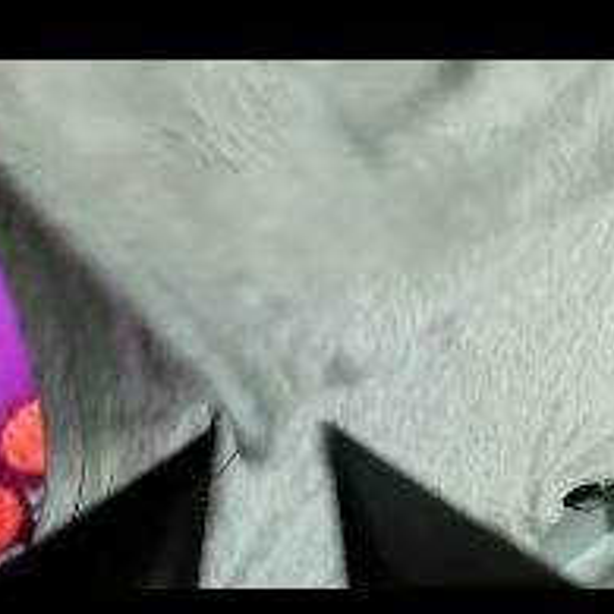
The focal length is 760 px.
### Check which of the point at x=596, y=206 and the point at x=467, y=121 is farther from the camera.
The point at x=596, y=206.

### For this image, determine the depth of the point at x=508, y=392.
0.370 m.

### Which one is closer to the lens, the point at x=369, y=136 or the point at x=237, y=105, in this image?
The point at x=237, y=105.

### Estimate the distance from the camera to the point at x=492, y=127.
0.287 m.

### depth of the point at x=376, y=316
0.296 m.

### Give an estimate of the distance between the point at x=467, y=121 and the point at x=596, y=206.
0.102 m.

